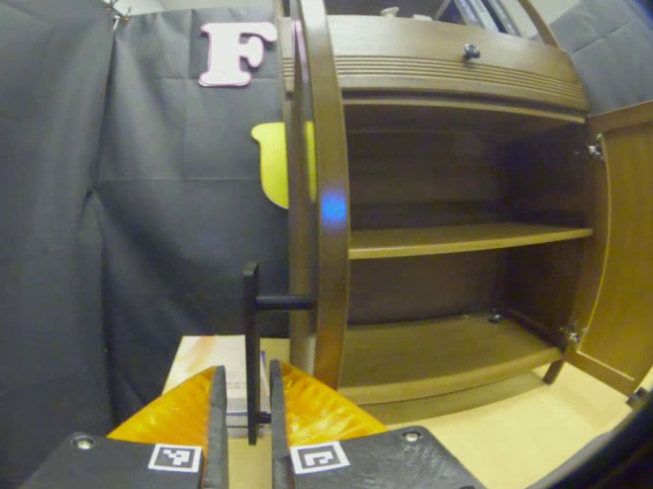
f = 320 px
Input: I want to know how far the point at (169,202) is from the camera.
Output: About 92 centimeters.
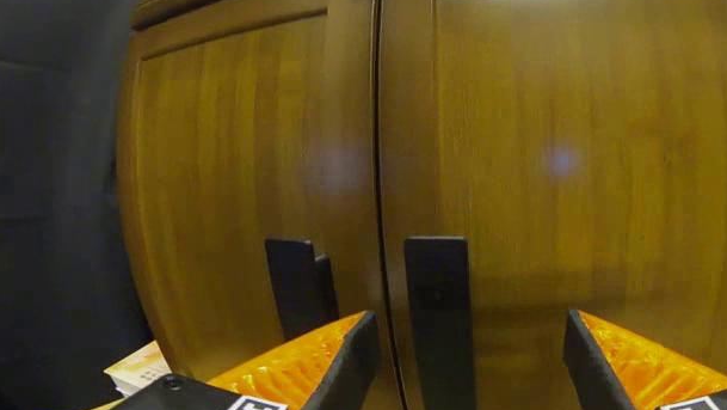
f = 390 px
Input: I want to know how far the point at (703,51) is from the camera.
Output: About 12 centimeters.
